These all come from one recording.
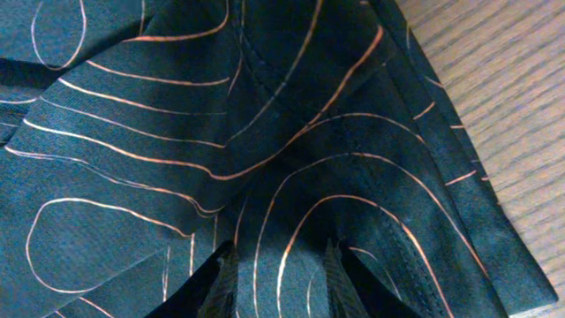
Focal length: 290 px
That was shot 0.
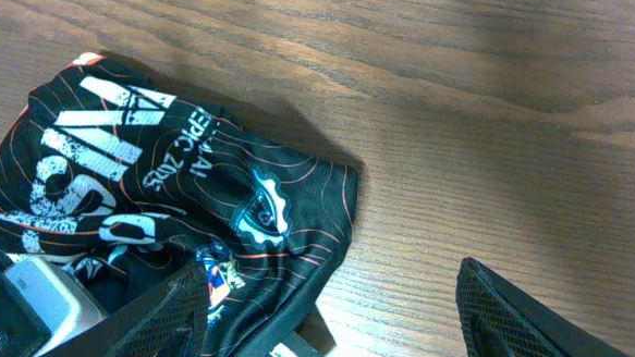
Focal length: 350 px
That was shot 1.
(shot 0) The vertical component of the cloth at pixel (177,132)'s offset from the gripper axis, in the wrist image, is 4.2 centimeters up.
